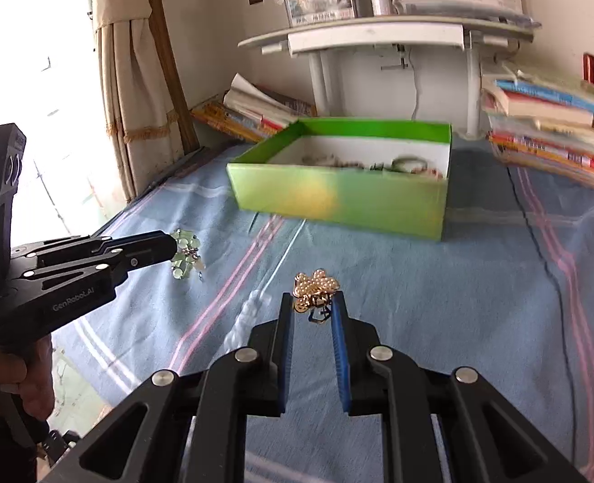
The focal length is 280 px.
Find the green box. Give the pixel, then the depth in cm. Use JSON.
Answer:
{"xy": [341, 203], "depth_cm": 30.6}

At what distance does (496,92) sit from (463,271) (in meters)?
0.328

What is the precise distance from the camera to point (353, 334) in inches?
3.32

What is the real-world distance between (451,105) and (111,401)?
2.546 ft

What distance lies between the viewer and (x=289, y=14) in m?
0.403

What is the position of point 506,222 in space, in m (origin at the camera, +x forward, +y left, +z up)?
(0.269, -0.253, 0.021)

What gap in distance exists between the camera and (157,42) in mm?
438

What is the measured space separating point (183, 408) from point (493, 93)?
54.8 centimetres

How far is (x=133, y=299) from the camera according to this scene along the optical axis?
0.293m

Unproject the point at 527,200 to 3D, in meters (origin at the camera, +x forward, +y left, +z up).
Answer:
(0.287, -0.319, 0.054)

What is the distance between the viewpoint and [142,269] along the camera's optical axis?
336 mm

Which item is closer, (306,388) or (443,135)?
(306,388)

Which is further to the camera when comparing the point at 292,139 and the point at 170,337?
the point at 292,139

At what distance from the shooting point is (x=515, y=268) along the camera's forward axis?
0.714 feet

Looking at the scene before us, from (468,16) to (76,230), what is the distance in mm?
838

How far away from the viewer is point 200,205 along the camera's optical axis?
44.0 cm

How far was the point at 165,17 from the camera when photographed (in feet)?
1.462

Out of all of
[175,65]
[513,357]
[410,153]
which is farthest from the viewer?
[175,65]
